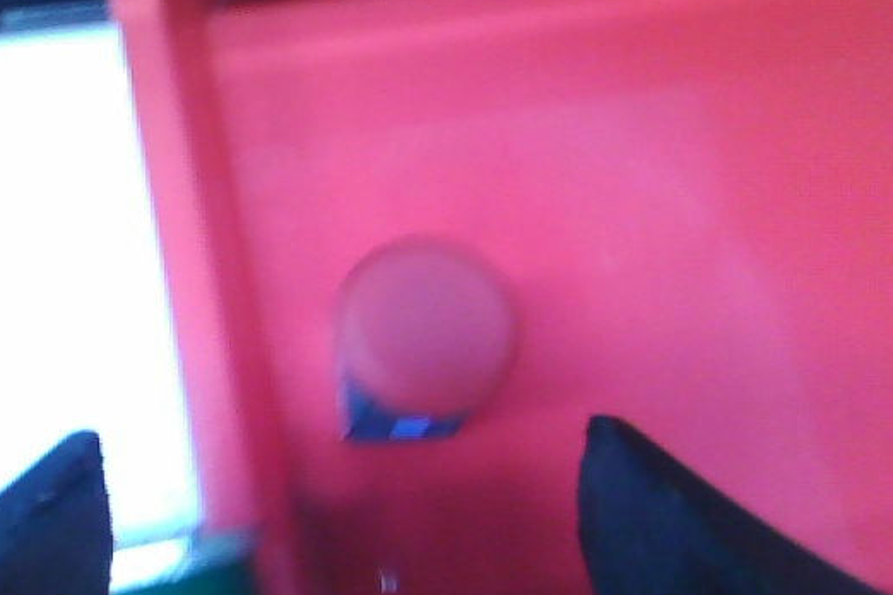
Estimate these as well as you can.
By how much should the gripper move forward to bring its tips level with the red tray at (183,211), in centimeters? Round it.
About 11 cm along the axis.
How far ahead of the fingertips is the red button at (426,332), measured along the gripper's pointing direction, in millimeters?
Still 55 mm.
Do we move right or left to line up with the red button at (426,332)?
right
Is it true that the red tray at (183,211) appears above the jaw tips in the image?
Yes.
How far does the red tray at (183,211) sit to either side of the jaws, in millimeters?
45 mm left, approximately.
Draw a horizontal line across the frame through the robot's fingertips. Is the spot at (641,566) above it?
No.
